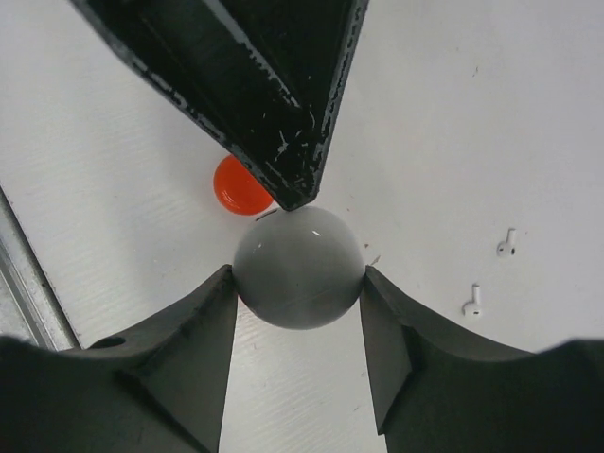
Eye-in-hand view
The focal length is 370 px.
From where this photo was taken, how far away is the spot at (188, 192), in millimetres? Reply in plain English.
The spot at (188, 192) is at a depth of 282 millimetres.

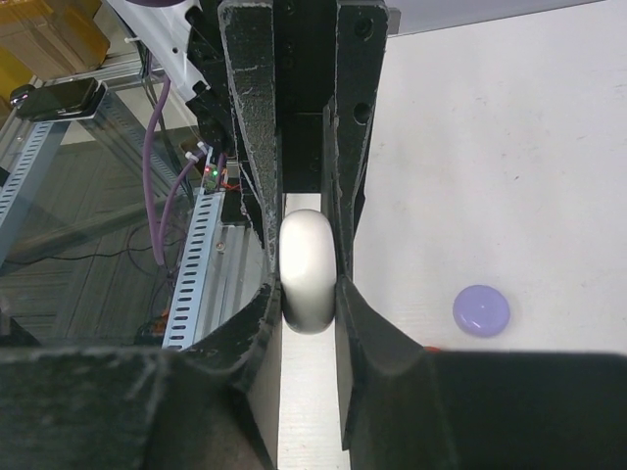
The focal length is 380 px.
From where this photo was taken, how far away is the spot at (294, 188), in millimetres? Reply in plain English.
The spot at (294, 188) is at a depth of 217 millimetres.

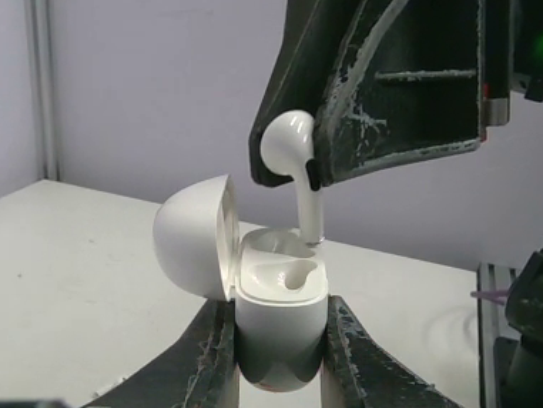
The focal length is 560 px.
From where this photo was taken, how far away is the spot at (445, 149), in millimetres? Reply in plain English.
The spot at (445, 149) is at a depth of 169 millimetres.

